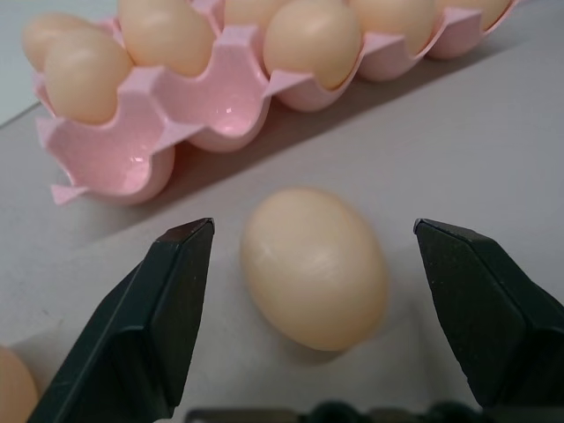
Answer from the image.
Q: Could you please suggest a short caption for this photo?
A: Gripper reaching for an egg
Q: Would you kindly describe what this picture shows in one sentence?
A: Two dark gripper fingers are positioned on either side of a peach-coloured egg on a pale surface, with more eggs in a pink tray behind it.
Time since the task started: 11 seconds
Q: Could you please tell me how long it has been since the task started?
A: 11 seconds
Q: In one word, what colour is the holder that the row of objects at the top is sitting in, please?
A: Pink
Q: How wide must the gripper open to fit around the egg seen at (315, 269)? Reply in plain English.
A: I'd put it at 37mm.
